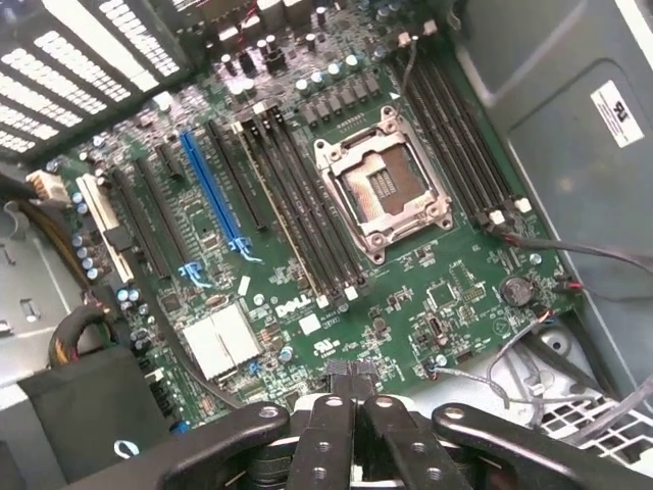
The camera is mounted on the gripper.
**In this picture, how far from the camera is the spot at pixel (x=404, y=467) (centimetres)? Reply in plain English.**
The range from the camera to the spot at pixel (x=404, y=467) is 7.7 cm.

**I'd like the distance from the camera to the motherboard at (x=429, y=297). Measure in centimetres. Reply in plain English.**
The motherboard at (x=429, y=297) has a depth from the camera of 29.5 cm.

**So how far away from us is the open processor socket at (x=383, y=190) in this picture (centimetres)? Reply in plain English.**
The open processor socket at (x=383, y=190) sits 29.7 cm from the camera.

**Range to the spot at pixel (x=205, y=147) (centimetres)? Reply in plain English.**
The z-distance from the camera to the spot at pixel (x=205, y=147) is 30.6 cm.

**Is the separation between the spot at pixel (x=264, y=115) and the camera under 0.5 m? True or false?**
true

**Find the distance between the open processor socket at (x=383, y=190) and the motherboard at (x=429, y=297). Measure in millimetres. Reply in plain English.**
The distance from the open processor socket at (x=383, y=190) to the motherboard at (x=429, y=297) is 86 mm.

